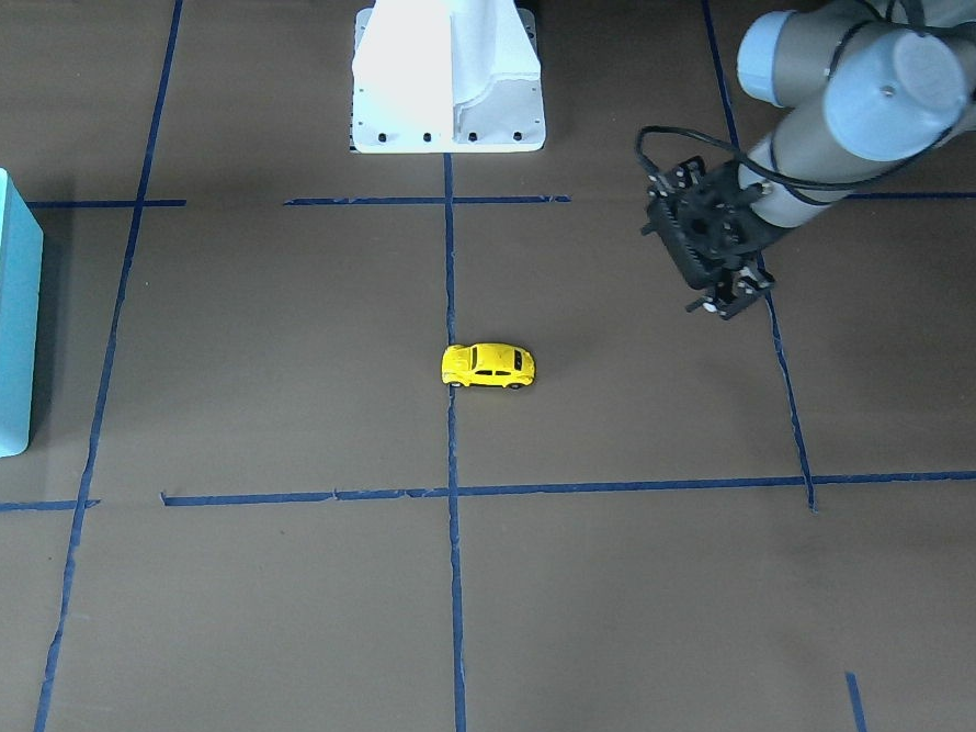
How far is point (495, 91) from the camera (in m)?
1.057
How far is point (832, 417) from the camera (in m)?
0.889
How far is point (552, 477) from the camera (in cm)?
84.4
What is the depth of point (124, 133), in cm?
101.4
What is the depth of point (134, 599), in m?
0.774
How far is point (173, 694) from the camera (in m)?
0.740
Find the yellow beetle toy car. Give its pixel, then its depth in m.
(510, 366), 0.866 m
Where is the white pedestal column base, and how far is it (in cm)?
(429, 76), 100.4 cm
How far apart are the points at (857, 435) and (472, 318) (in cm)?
47.3
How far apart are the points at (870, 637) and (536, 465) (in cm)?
38.9
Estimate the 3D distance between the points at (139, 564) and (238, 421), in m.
0.179
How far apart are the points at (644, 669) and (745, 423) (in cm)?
30.6
